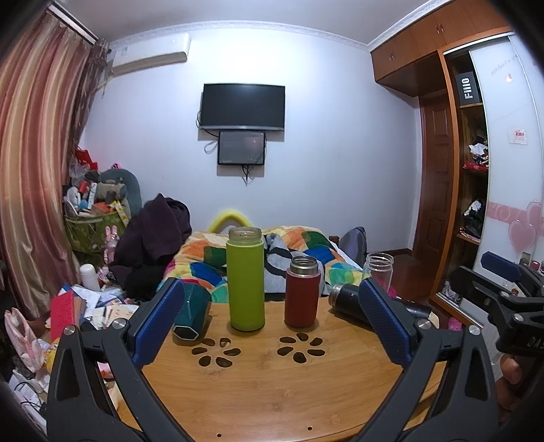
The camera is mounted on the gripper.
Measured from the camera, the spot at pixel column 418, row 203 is 215 cm away.
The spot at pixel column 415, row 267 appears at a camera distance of 201 cm.
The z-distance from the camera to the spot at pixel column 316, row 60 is 166 cm.
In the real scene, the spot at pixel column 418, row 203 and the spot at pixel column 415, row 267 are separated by 79 cm, point to point.
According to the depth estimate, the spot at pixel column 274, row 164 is 185 cm from the camera.
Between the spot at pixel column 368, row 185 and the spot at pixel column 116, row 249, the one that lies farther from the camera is the spot at pixel column 368, row 185.
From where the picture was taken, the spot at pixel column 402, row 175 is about 210 cm away.
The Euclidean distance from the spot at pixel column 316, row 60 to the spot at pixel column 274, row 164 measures 125 cm.
